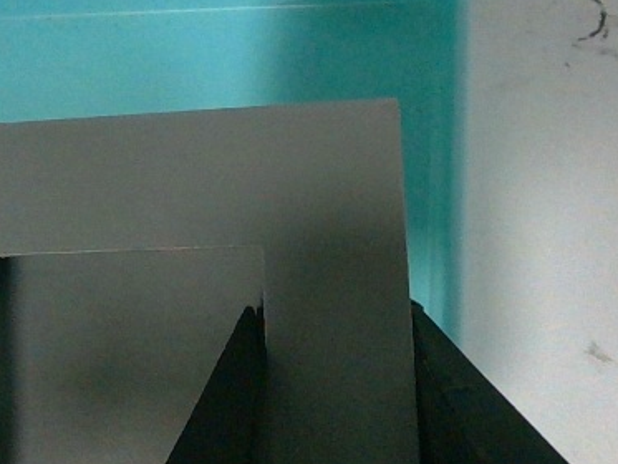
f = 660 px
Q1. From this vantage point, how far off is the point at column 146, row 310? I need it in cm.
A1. 10.4 cm

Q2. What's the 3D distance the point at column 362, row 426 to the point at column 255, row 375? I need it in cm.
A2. 1.6 cm

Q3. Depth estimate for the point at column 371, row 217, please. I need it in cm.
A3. 8.9 cm

